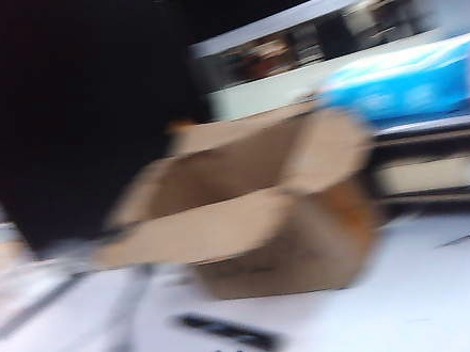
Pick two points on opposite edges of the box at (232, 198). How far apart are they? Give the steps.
Real size ~ 19.2 cm
Opposite edges: (225, 121), (243, 297)
Size in the image = sqrt((243 - 225)**2 + (297 - 121)**2) = 177 px
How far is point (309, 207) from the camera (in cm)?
41.3
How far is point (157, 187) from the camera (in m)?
0.531
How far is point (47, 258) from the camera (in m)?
0.751
